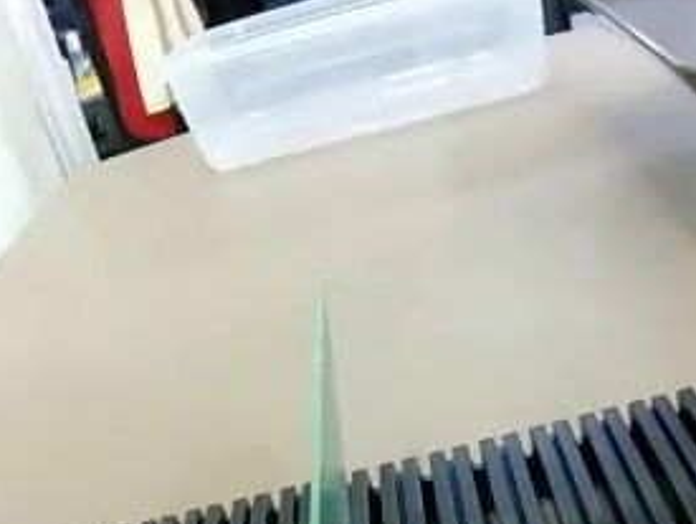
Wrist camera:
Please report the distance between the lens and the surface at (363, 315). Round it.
I'd estimate 17 inches.
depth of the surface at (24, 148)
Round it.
It's roughly 77 inches from the lens.
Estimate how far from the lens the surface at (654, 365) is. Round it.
12 inches from the camera.
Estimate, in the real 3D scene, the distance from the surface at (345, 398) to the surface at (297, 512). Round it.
Best guess: 4 inches.
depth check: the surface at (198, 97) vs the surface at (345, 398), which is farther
I'd go with the surface at (198, 97).
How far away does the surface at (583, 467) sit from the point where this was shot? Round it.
I'd estimate 10 inches.
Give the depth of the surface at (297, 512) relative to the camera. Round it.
About 10 inches from the camera.
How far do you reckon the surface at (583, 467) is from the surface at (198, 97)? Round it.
Approximately 22 inches.
